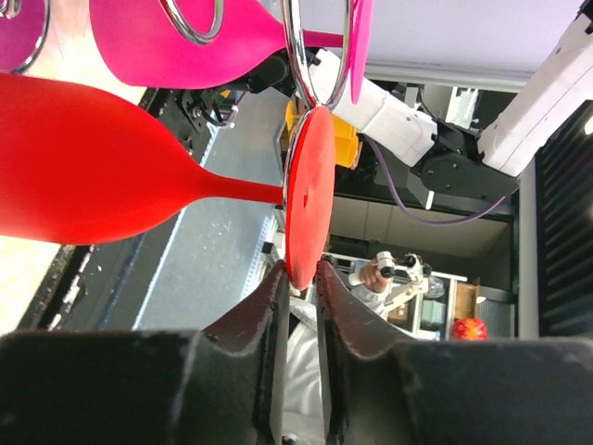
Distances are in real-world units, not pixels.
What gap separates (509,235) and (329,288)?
4758 mm

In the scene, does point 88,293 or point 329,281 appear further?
point 88,293

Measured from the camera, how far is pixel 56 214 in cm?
15.9

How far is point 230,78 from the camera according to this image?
10.04 inches

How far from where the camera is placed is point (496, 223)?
418.0 cm

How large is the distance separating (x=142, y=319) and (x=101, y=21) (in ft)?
1.128

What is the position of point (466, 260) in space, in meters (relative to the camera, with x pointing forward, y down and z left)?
(4.416, 0.464, -2.025)

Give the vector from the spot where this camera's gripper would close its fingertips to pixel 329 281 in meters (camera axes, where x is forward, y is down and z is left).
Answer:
(-0.032, 0.000, -0.008)

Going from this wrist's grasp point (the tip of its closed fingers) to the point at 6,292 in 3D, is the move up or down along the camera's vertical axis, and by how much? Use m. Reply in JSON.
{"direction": "down", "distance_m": 0.035}

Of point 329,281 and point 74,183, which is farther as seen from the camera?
point 74,183

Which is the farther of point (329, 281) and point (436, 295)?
point (436, 295)

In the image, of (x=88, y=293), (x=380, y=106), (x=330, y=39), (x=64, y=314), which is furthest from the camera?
(x=380, y=106)

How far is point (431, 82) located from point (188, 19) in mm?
723

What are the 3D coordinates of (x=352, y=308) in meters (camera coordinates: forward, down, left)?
(0.094, 0.022, -0.013)

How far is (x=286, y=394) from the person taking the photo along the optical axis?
3.368 ft

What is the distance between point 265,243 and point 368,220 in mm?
3827

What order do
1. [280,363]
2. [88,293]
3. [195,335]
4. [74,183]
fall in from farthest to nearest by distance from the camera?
[88,293] > [74,183] > [280,363] > [195,335]

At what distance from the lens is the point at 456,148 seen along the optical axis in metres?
0.477

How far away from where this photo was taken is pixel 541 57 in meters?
0.725

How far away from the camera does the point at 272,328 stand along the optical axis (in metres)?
0.084

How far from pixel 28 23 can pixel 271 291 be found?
272mm

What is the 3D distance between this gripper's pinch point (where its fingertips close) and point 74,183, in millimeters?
104

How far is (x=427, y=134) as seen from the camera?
0.478 metres

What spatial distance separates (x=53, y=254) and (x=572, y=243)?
4.262 m

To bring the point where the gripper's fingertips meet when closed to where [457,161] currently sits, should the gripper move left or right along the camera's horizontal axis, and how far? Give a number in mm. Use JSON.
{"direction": "right", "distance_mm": 202}

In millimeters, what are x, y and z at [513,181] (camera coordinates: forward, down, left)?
(472, -55, -279)

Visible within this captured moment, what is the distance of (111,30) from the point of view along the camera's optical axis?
8.64 inches
